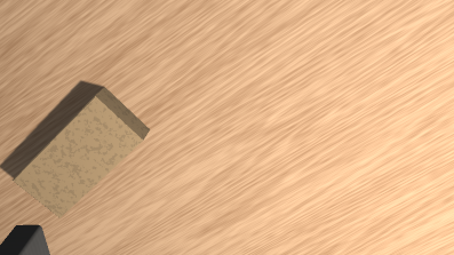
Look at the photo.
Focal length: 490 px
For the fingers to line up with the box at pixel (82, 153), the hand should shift 14.2 cm to the left.
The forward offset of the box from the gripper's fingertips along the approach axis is 24.9 cm.
